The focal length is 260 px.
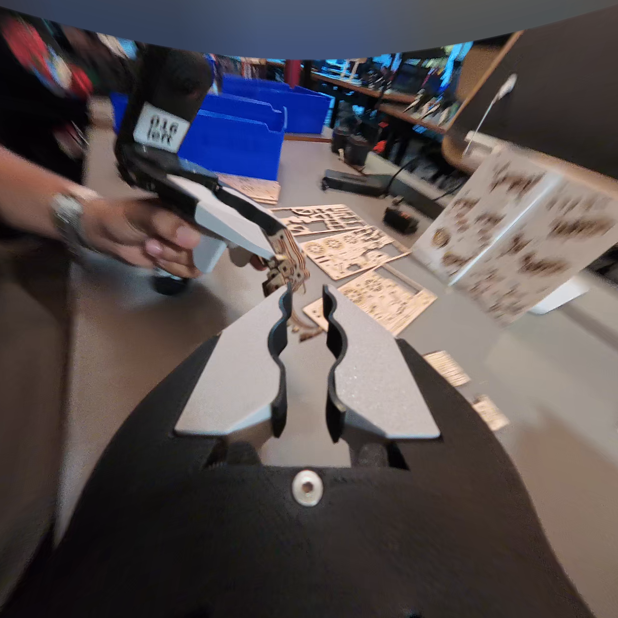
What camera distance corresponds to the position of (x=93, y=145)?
51.3 cm

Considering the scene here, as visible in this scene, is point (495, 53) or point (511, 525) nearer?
point (511, 525)

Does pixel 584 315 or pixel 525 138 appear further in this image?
pixel 584 315

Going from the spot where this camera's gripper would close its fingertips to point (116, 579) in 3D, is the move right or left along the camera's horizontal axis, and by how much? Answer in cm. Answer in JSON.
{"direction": "left", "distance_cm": 2.9}

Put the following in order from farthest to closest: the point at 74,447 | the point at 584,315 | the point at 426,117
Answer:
the point at 426,117 → the point at 584,315 → the point at 74,447

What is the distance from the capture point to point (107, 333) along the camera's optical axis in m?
0.228

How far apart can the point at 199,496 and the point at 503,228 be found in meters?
0.412

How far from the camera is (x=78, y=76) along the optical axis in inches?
27.93

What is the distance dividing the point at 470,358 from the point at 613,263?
2.263 meters

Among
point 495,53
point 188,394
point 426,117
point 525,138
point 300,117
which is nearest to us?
point 188,394

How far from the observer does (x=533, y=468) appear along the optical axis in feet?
0.690

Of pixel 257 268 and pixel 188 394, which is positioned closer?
pixel 188 394

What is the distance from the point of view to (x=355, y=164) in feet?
2.404

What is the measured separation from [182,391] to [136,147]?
22.9 cm

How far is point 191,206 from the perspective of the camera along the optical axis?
0.595ft

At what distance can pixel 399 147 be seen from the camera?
2.335m

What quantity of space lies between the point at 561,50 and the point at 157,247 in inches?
20.61

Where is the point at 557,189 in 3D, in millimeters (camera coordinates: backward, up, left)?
(-297, 137, -284)

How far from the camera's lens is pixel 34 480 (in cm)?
15.1

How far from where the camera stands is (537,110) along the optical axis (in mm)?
329

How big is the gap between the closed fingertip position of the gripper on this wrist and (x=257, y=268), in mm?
104

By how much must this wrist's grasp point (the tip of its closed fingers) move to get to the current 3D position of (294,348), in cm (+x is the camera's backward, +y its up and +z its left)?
(-9.9, -5.3, 1.4)

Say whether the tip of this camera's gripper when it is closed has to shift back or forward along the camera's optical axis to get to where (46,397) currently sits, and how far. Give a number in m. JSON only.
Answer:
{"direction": "forward", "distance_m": 0.032}

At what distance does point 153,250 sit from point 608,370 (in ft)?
1.683

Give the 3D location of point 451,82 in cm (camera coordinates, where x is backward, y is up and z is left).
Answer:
(-278.0, 242.8, -152.7)

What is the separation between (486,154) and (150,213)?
0.424 meters

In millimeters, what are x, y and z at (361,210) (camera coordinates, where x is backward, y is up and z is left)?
(-516, 196, -104)
